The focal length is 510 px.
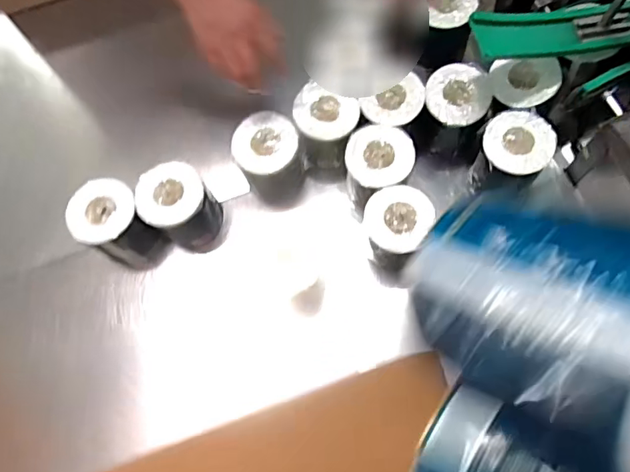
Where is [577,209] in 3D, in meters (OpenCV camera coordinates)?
(0.392, -0.039, 0.769)

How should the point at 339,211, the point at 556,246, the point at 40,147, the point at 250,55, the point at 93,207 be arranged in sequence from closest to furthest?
the point at 556,246, the point at 250,55, the point at 93,207, the point at 339,211, the point at 40,147

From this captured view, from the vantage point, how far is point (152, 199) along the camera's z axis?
708 mm

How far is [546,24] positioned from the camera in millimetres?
650

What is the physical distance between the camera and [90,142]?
1.02 meters

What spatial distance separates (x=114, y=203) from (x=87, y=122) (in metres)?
0.39

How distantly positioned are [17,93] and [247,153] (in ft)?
1.59

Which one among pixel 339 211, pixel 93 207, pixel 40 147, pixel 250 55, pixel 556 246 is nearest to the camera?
pixel 556 246

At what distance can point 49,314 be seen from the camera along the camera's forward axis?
78.5 centimetres

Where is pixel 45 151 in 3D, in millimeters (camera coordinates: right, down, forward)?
(-502, -158, 957)

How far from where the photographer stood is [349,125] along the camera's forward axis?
2.350 ft

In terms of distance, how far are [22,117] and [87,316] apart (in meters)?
0.40

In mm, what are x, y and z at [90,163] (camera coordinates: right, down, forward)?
(-449, -145, 1029)

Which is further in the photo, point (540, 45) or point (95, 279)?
point (95, 279)

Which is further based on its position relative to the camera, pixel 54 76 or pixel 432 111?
pixel 54 76

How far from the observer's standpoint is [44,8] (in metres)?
0.91

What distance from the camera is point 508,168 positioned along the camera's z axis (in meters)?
0.68

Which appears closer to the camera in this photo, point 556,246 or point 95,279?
point 556,246

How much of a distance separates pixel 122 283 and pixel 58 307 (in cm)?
10.7

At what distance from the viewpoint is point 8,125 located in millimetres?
896

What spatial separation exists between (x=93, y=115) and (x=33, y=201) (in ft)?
0.66

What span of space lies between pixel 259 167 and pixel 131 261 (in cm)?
24.8

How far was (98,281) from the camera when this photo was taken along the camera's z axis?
2.538 feet
